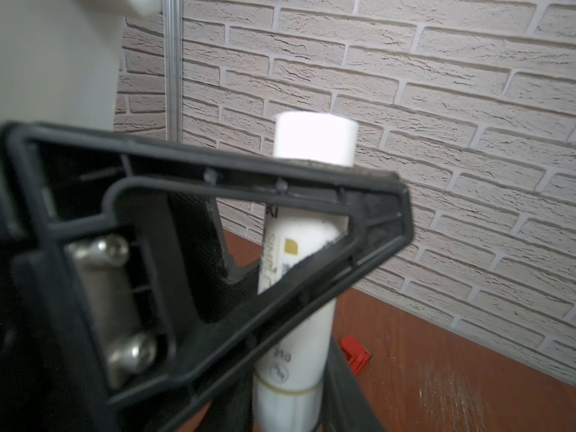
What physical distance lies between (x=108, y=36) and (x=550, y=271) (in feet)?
2.56

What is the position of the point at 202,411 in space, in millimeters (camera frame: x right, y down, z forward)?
(-123, 264, 354)

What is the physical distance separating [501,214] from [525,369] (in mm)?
335

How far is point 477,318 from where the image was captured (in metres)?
0.61

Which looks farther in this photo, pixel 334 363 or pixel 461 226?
pixel 461 226

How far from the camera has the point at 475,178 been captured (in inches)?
20.37

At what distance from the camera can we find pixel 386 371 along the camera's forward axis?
0.48 meters

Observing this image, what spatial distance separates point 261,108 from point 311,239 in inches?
25.87

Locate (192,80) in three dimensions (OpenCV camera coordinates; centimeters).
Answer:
(-28.4, -37.7, 70.6)

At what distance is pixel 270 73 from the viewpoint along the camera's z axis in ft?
2.00

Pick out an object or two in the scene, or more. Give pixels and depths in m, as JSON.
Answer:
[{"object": "white glue stick", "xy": [313, 144], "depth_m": 0.062}]

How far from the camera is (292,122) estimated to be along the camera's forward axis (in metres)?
0.06

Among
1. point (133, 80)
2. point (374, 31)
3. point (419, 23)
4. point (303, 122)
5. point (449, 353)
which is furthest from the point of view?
point (133, 80)

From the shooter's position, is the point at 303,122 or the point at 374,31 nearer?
the point at 303,122

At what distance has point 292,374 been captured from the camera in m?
0.07

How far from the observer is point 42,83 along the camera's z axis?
2.54 inches

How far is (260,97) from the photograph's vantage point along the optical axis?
2.105 feet

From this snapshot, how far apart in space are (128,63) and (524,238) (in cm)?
98.8
